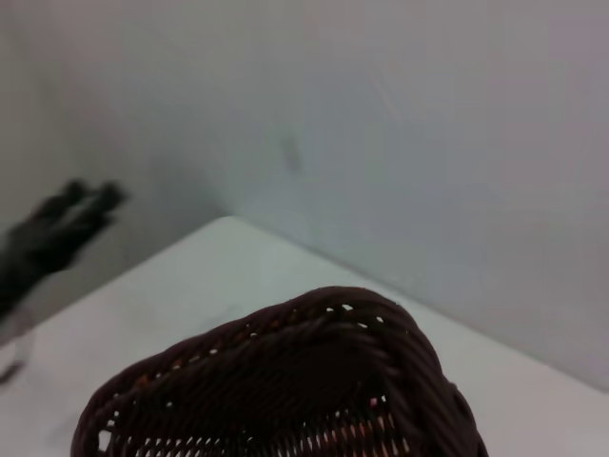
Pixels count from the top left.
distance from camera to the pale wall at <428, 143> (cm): 48
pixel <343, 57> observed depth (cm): 50
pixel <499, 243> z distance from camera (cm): 48
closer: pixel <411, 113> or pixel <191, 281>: pixel <411, 113>
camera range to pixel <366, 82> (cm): 49
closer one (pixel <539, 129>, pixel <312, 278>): pixel <539, 129>
